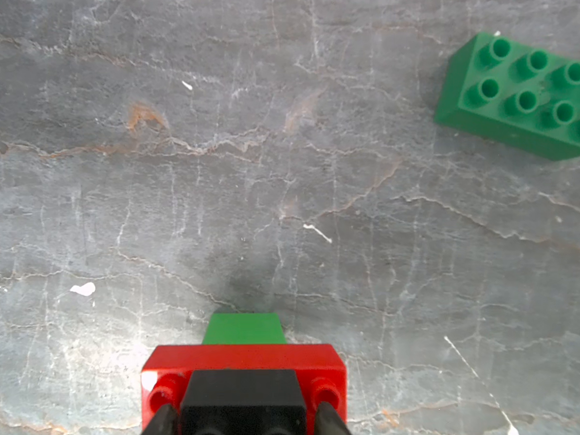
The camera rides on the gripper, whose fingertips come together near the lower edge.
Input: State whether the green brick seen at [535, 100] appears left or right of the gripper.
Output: Right
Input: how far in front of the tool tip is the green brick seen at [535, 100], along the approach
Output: About 0.080 m
